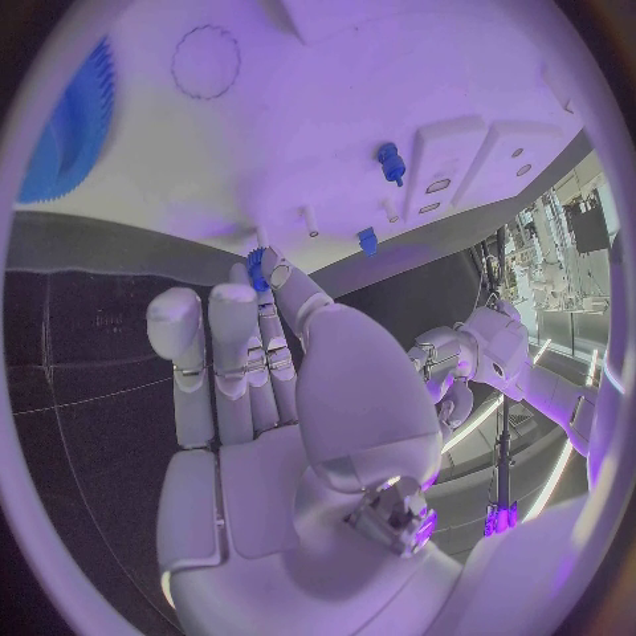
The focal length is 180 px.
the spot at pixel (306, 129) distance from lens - 7.0 cm
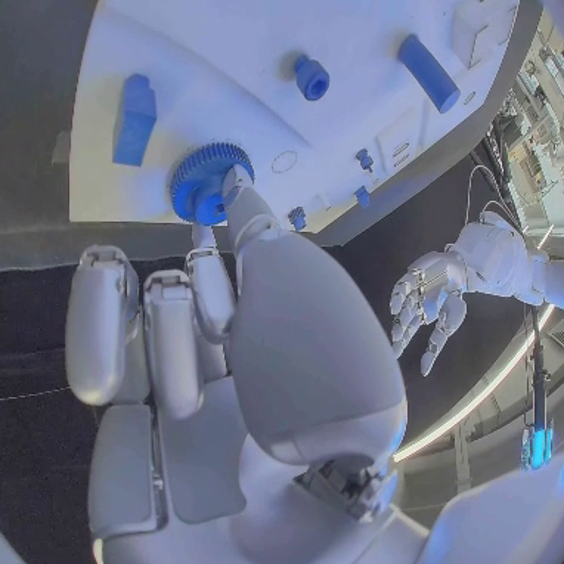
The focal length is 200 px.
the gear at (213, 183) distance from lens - 11.2 cm
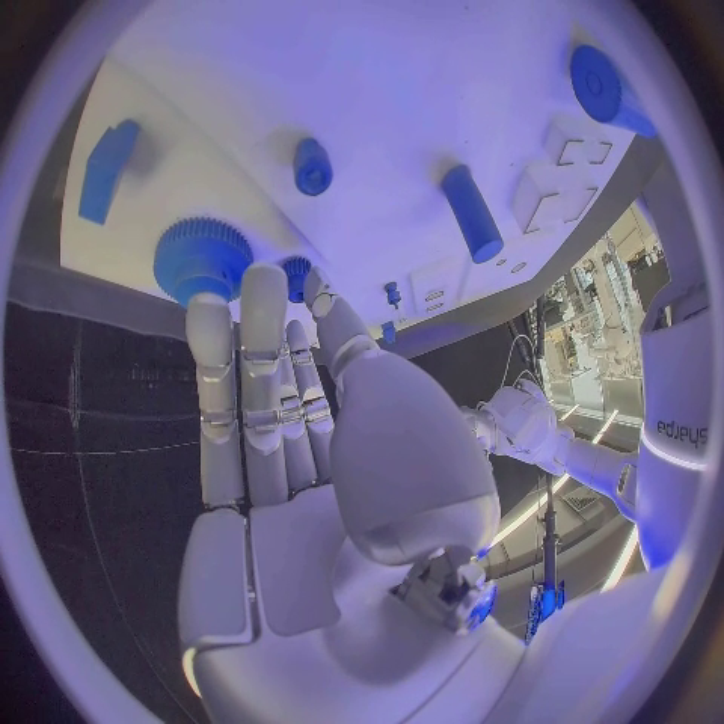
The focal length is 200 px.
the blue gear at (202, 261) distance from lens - 8.5 cm
